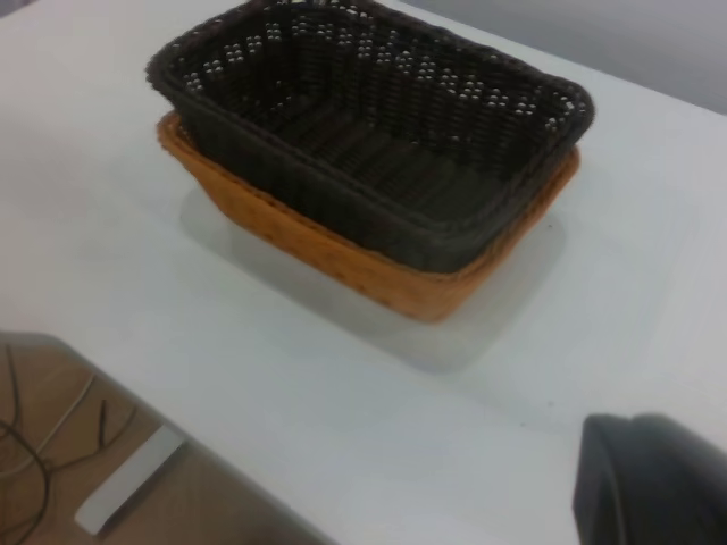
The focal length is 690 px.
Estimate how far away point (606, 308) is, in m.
0.535
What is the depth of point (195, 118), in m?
0.481
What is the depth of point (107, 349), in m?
0.510
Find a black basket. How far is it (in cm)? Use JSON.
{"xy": [402, 133], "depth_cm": 62.0}
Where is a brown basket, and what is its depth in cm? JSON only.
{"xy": [425, 295], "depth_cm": 45.4}
